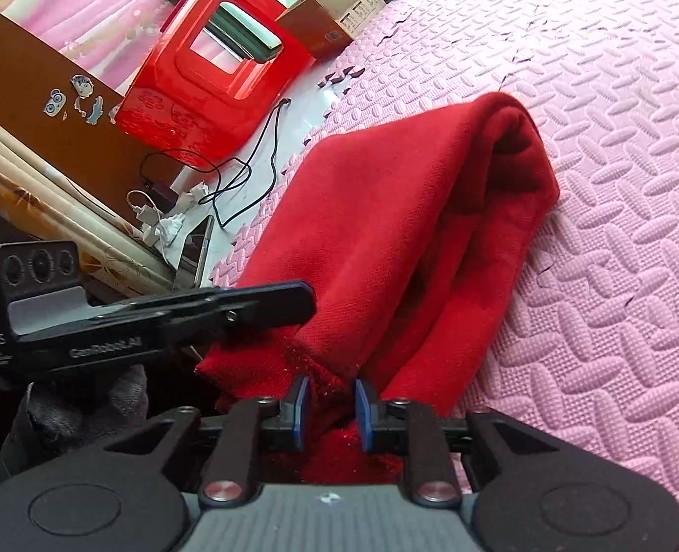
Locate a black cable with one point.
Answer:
(252,173)

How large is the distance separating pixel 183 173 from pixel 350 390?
100.6 cm

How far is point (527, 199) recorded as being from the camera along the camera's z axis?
0.191m

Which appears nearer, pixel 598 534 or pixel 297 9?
pixel 598 534

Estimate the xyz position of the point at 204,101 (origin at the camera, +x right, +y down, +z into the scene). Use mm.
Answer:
(-264, -350, 629)

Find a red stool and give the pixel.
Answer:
(213, 80)

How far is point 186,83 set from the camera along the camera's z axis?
1.952 feet

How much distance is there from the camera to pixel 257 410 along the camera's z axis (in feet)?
0.297

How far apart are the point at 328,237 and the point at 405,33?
48.3cm

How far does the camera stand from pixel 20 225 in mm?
574

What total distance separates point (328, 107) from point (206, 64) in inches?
26.35

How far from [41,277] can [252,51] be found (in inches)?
49.70

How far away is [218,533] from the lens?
4.3 cm

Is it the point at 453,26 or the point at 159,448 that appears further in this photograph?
the point at 453,26

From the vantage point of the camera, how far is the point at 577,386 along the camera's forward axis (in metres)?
0.143

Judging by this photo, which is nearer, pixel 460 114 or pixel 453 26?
pixel 460 114

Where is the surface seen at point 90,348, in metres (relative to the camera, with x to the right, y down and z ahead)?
(-0.105, 0.029, 0.126)

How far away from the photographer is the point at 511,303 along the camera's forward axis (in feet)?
0.627

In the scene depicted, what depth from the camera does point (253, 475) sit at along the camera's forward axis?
0.058m
